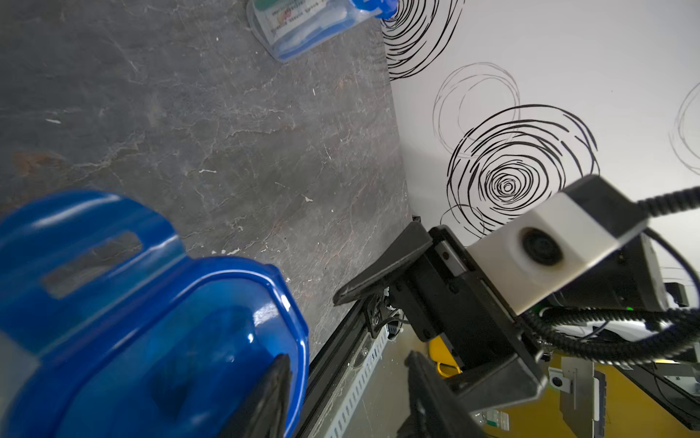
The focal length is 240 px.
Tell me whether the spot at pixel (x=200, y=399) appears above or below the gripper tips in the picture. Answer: below
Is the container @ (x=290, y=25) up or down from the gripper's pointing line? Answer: up
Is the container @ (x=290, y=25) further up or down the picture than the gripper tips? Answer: up
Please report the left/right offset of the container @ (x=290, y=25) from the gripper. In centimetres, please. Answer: 5.9 to the left
